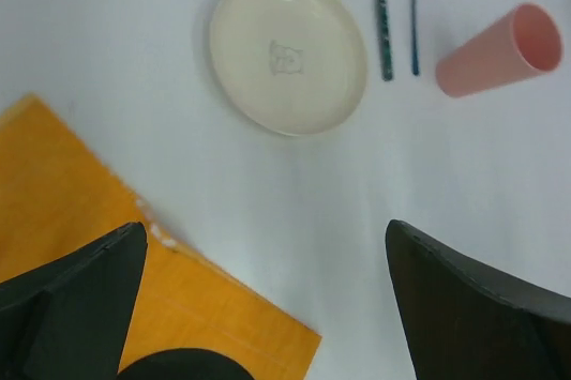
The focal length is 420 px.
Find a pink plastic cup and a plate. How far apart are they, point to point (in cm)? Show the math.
Pink plastic cup: pixel (476, 65), depth ≈ 52.0 cm
Plate: pixel (288, 49), depth ≈ 50.2 cm
Offset across the image ≈ 23.7 cm
Depth offset = 52.0 − 50.2 = 1.8 cm
Total distance = √(offset across the image² + depth offset²) = √(23.7² + 1.8²) = 23.8 cm
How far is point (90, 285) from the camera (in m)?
0.104
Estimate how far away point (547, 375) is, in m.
0.063
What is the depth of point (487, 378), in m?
0.080
